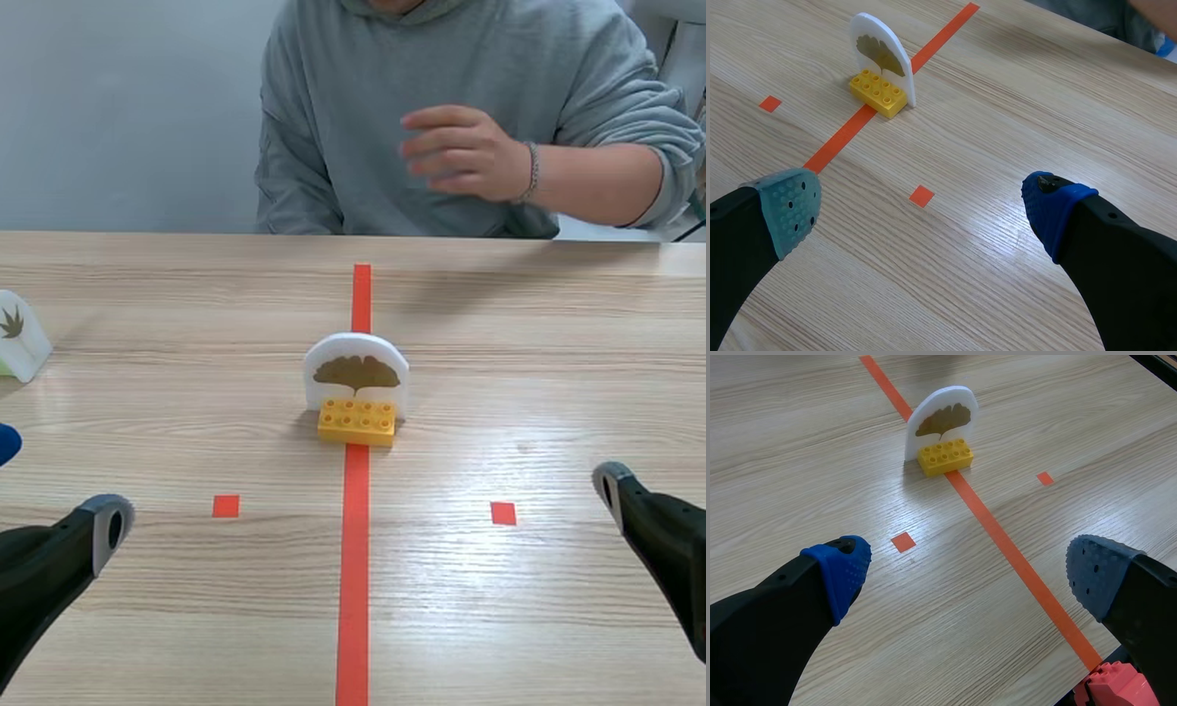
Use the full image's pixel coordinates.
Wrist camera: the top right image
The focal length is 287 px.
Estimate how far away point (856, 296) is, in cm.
25.3
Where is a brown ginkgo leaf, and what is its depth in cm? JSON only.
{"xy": [883, 56], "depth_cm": 30.5}
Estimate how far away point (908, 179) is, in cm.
31.1
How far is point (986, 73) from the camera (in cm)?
39.5
